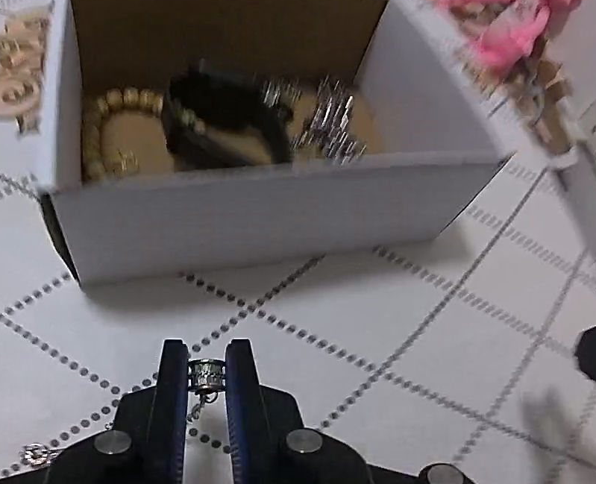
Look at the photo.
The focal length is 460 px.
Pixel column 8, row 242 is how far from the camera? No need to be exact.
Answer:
17 cm
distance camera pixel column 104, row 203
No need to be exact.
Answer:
13 cm
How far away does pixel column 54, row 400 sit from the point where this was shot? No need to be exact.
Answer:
15 cm
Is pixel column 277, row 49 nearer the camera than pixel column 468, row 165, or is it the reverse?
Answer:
pixel column 468, row 165
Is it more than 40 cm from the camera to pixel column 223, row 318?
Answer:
no
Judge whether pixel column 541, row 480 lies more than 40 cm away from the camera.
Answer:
no
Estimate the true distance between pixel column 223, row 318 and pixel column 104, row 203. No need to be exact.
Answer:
8 cm
